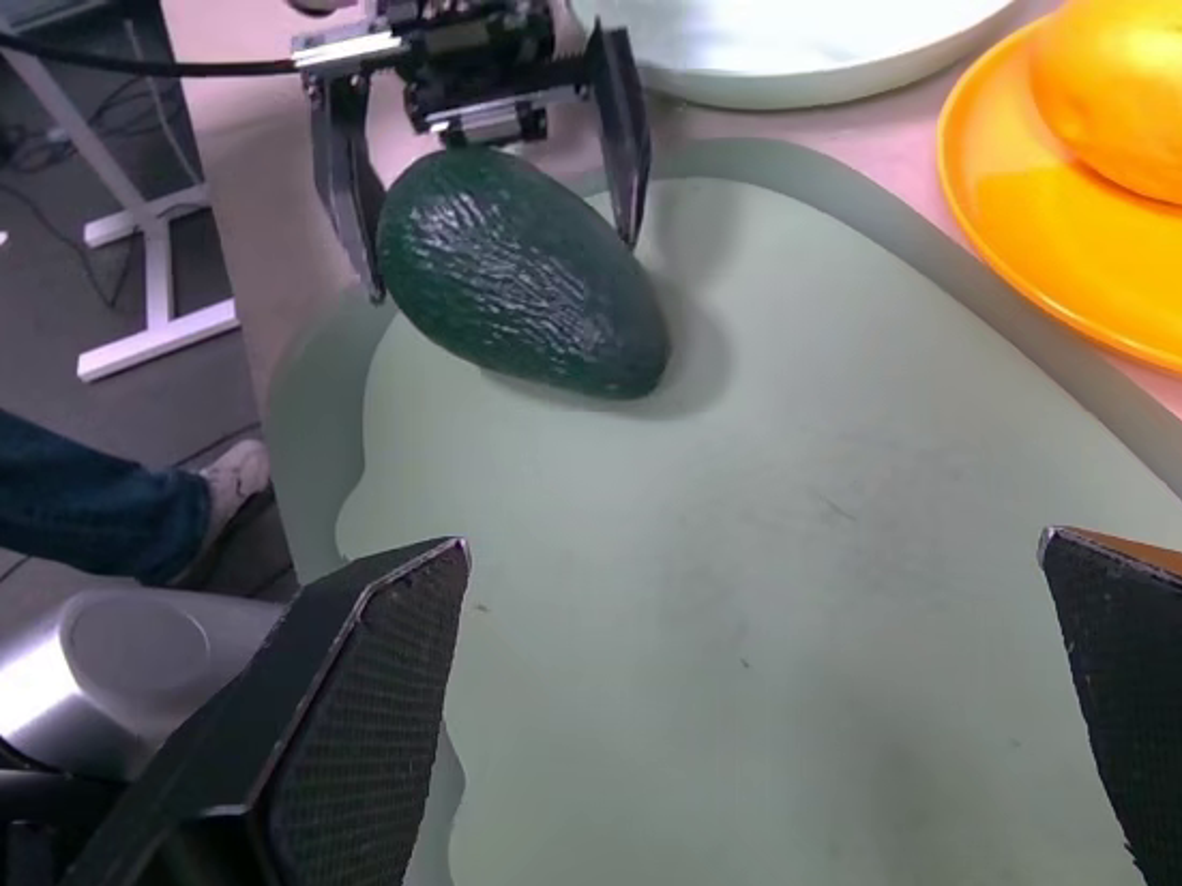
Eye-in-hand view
For the avocado, the width is 5.3 cm.
The avocado appears at a camera distance of 21.5 cm.
The true length of the avocado, not its pixel size, is 8.3 cm.
